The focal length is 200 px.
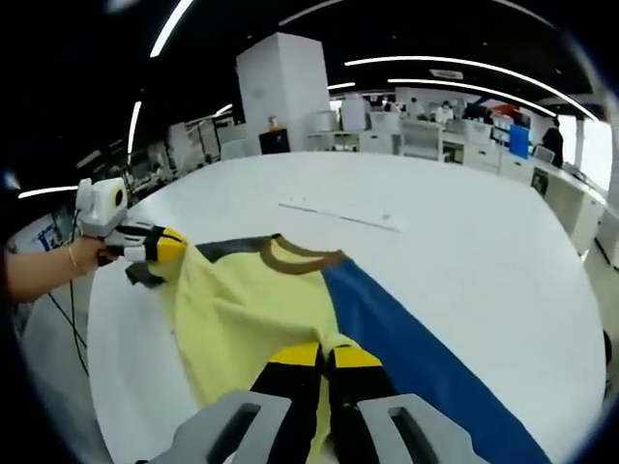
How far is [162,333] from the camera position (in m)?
0.199

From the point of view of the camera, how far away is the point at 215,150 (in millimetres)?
4756

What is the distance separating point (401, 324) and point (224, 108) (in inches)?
242.28

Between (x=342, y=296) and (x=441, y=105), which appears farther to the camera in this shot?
(x=441, y=105)

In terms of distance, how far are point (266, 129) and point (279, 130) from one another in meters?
0.383

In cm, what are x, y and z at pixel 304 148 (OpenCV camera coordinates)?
(-23.1, -143.9, 270.6)

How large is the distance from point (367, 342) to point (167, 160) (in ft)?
19.444

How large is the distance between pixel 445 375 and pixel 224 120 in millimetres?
6162

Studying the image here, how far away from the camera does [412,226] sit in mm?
325

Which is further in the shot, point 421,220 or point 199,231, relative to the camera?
point 199,231

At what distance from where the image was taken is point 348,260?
10.66 inches

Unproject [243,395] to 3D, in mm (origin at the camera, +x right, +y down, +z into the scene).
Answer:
(-26, 51, 54)

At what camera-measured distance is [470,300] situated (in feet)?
0.614

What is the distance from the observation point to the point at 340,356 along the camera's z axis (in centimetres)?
9.0

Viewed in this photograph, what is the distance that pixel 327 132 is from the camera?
2.279 meters

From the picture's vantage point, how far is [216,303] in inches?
8.08
